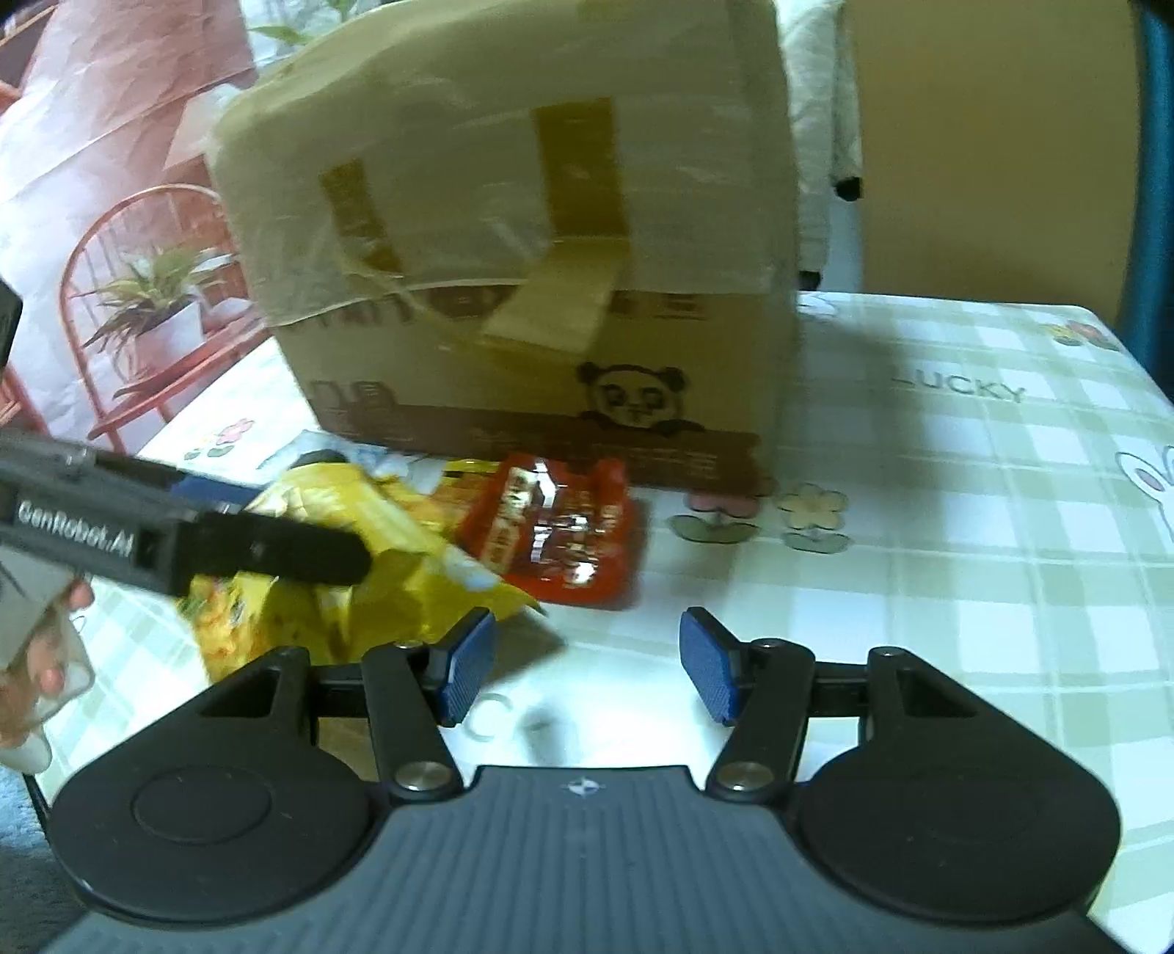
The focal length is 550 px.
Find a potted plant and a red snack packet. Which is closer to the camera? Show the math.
Potted plant: pixel (156, 303), depth ≈ 71.9 cm
Red snack packet: pixel (548, 528), depth ≈ 22.1 cm
Compare the depths: 22.1 < 71.9
Closer: red snack packet
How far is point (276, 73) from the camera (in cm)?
15.5
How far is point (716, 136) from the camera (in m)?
0.133
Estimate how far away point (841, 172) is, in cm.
59.4
